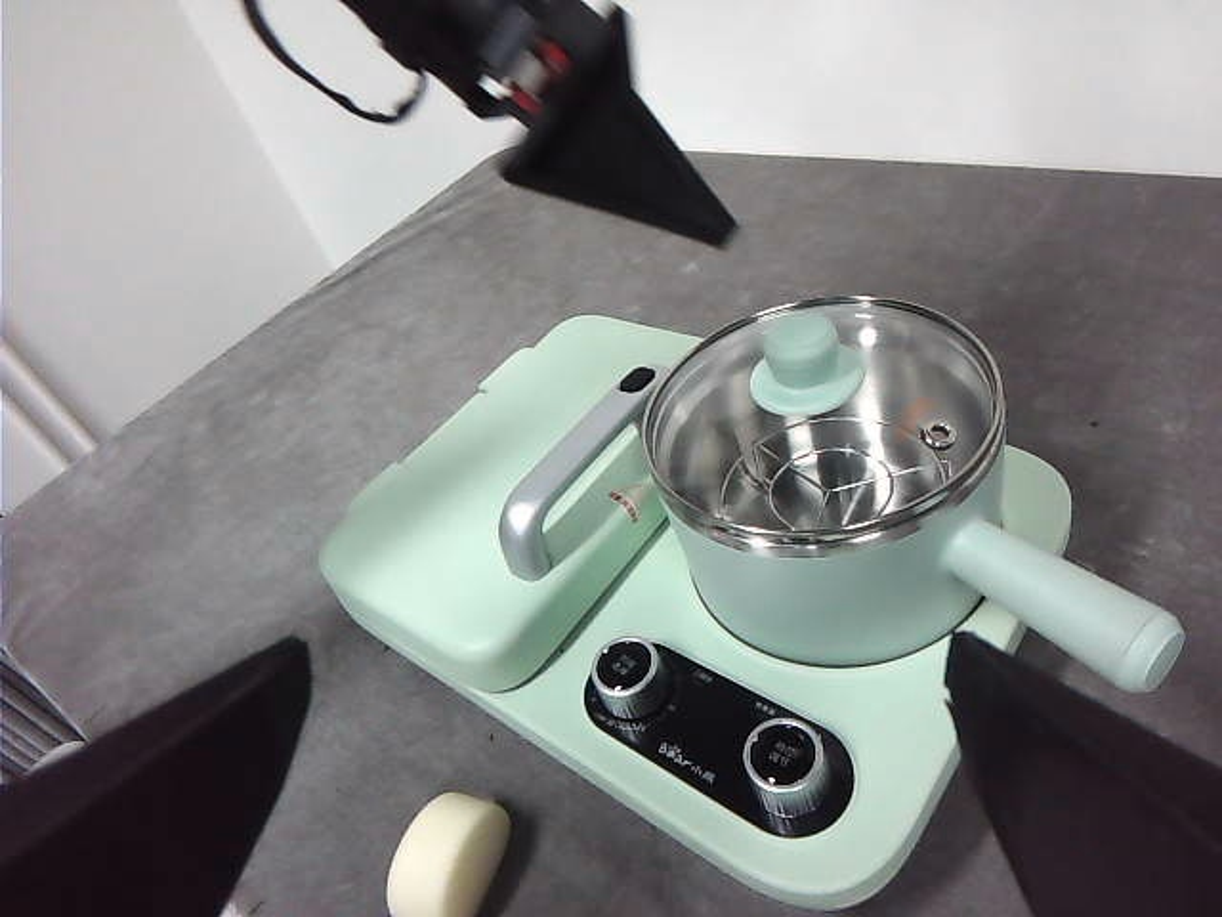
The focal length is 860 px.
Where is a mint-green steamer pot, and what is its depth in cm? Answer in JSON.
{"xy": [825, 438], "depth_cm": 39.7}
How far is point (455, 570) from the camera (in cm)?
45.3
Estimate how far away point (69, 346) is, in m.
1.40
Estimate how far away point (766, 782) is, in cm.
34.4
